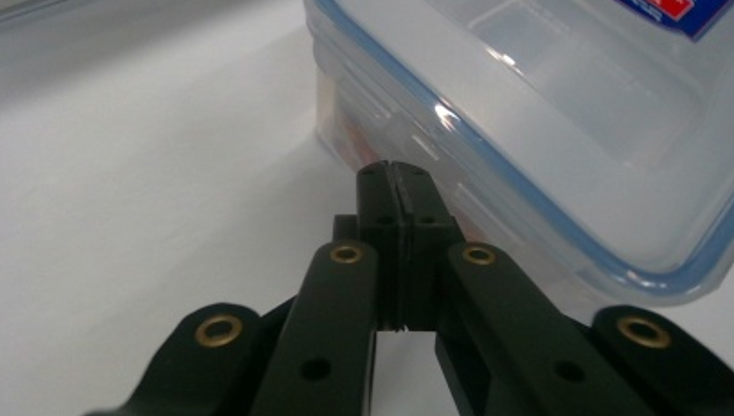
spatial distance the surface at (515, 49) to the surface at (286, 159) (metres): 0.137
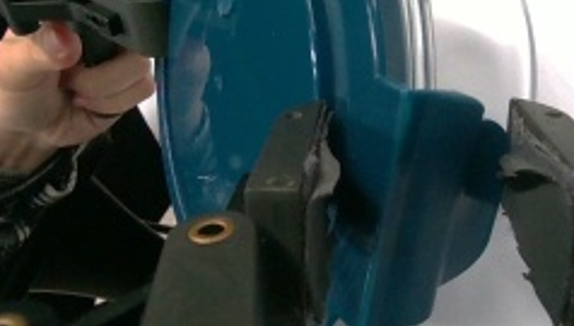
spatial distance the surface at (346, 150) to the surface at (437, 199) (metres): 0.018
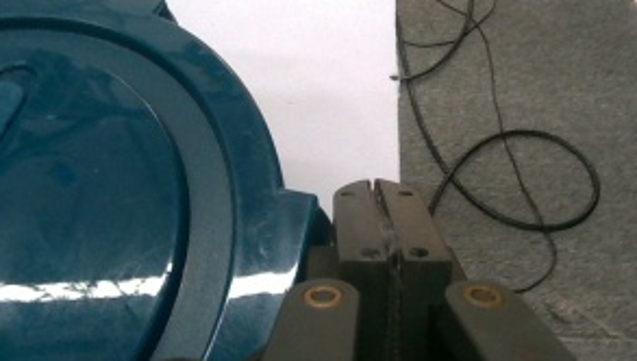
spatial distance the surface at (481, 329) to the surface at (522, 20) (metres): 1.323
